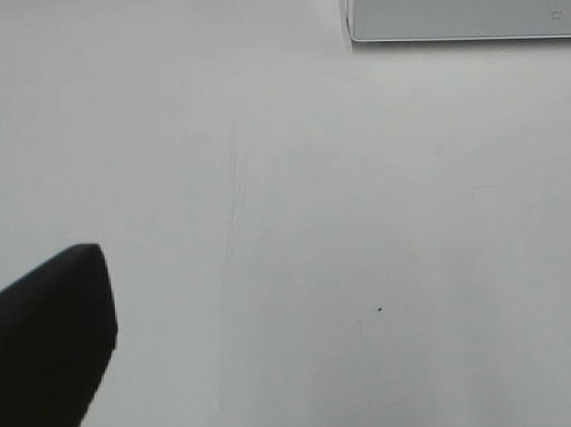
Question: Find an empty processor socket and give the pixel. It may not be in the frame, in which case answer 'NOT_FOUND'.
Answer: NOT_FOUND

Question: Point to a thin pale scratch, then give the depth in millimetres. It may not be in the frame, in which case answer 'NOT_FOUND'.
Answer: x=231, y=231, 419 mm

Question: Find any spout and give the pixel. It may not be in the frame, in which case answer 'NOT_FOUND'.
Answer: NOT_FOUND

